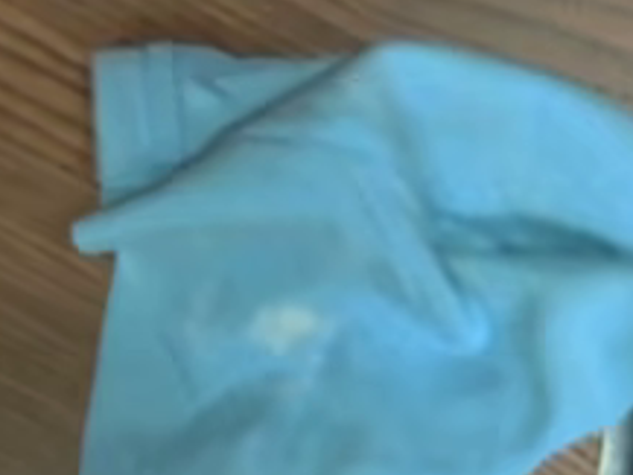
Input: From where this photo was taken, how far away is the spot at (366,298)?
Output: Approx. 27.4 cm
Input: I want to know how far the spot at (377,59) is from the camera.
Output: Approx. 26.8 cm
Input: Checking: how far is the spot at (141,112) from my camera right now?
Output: Approx. 27.8 cm
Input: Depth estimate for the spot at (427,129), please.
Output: Approx. 27.0 cm
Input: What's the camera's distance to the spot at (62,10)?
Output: Approx. 28.3 cm
